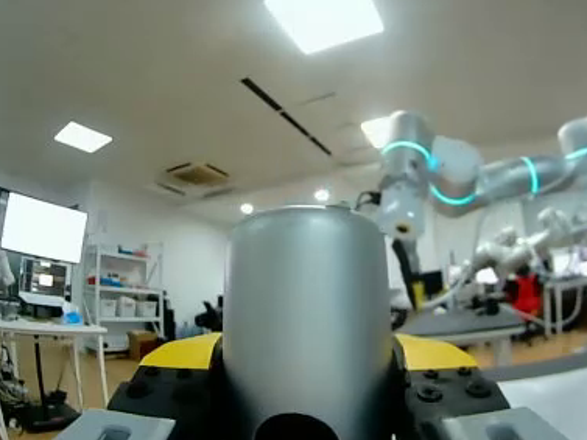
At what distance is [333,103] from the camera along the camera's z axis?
2.87m

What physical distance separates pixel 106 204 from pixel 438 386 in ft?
17.13

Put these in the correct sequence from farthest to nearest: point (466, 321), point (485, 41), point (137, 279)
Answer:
point (137, 279) → point (485, 41) → point (466, 321)

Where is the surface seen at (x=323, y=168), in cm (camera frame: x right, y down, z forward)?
(39.1, -68.0, 432.9)

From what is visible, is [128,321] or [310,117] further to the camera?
[128,321]

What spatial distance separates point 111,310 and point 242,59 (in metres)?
3.56

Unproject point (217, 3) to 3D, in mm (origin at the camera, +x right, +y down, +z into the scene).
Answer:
(-505, -1346, 1712)

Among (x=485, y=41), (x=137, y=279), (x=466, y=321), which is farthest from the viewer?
(x=137, y=279)

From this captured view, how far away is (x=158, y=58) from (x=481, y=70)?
263.2 centimetres

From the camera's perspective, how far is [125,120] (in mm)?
2935

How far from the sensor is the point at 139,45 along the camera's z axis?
1.99 m

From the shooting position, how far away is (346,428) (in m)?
0.07

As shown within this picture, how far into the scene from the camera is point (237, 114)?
3008mm

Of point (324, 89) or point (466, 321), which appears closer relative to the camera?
point (466, 321)

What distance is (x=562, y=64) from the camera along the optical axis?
6.270ft

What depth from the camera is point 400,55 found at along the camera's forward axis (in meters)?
2.19

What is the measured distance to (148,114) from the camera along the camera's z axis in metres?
2.88

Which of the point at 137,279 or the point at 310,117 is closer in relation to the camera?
the point at 310,117

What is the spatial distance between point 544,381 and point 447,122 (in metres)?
3.19

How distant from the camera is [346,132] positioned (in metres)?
3.40

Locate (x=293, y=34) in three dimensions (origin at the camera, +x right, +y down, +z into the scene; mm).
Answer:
(-14, -1193, 1893)

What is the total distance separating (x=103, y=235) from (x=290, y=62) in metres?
3.73

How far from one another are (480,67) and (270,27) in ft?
5.71
